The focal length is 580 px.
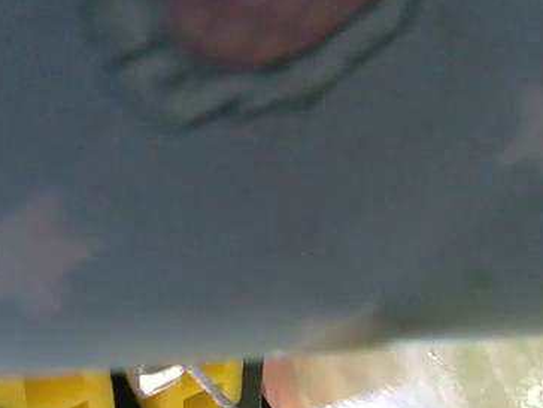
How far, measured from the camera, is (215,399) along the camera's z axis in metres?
0.121

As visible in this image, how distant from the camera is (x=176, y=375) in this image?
10.9cm

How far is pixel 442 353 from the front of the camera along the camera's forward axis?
0.146m

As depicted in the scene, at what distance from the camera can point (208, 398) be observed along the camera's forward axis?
0.120m

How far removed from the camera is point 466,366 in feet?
0.446

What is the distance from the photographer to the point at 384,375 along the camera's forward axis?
0.187 m

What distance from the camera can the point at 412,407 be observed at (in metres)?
0.170

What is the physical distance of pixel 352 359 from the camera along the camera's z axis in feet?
0.700
